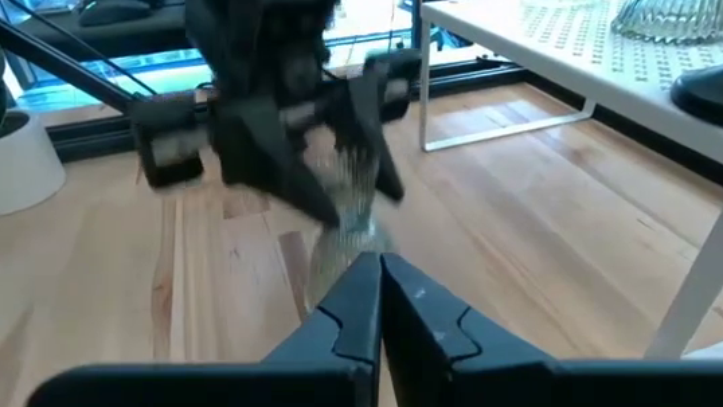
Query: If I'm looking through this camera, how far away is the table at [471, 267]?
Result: 34.2cm.
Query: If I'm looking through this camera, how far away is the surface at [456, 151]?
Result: 48.8cm.
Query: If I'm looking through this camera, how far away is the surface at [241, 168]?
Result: 22.7cm.
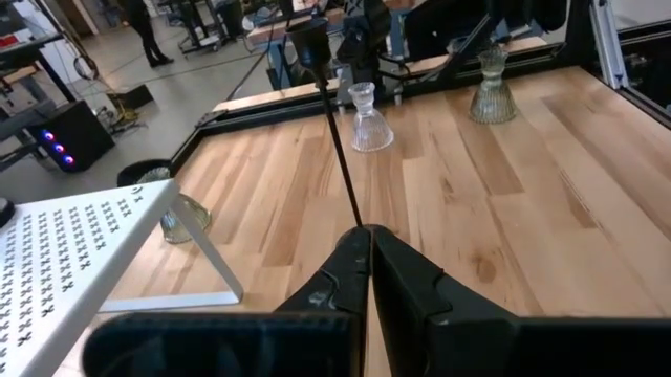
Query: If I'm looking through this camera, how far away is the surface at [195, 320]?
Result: 3.6cm.
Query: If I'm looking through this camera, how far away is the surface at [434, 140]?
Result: 50.7cm.
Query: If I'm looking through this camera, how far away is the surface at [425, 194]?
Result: 42.2cm.
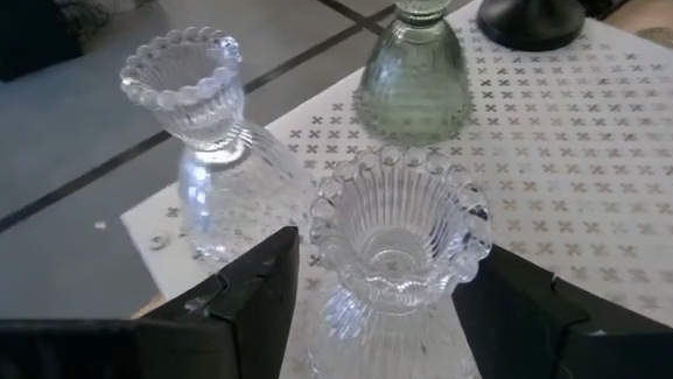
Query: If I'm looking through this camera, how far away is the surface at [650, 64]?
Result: 22.4cm.
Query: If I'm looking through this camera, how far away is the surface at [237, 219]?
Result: 17.2cm.
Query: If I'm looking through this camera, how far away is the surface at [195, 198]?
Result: 16.0cm.
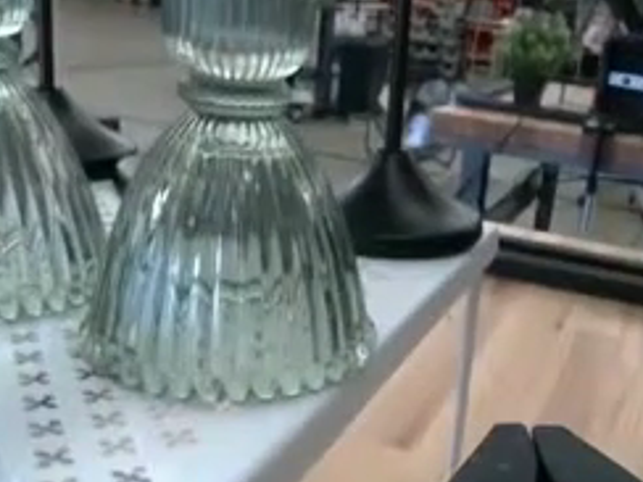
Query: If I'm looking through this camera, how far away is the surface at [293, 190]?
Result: 19.9cm.
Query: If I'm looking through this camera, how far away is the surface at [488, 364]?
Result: 52.8cm.
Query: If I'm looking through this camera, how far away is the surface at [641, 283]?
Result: 67.1cm.
